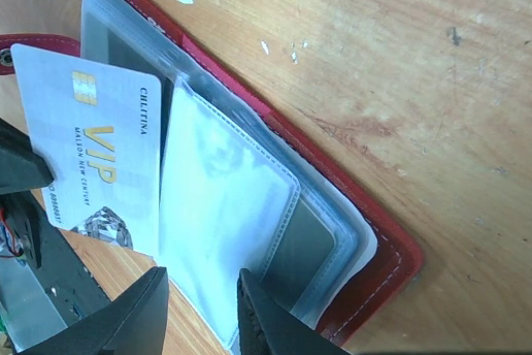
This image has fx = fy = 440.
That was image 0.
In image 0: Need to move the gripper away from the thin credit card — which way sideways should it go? right
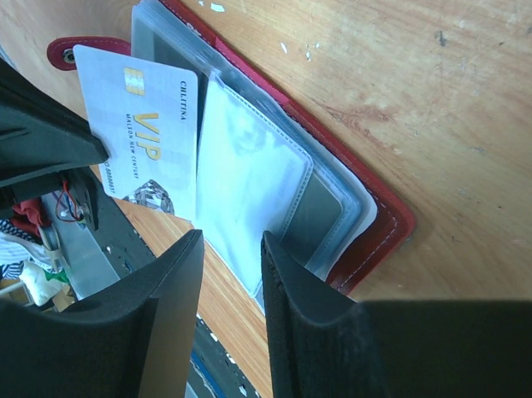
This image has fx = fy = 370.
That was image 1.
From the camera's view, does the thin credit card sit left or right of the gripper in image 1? left
